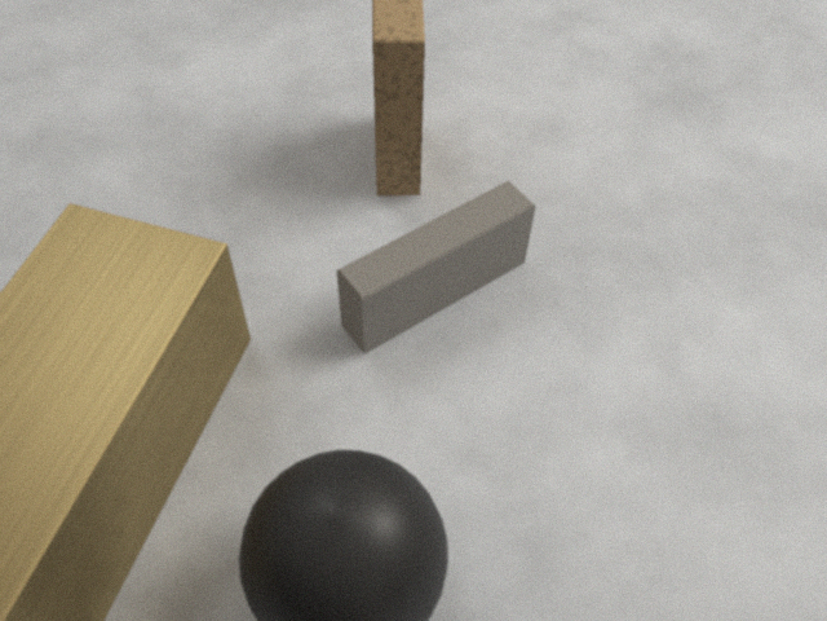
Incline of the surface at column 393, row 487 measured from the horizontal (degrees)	36
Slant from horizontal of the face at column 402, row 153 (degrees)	90
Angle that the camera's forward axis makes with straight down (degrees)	36
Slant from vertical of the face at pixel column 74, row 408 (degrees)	90
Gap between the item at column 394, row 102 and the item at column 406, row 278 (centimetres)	4.4
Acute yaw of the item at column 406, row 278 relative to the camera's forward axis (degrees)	53
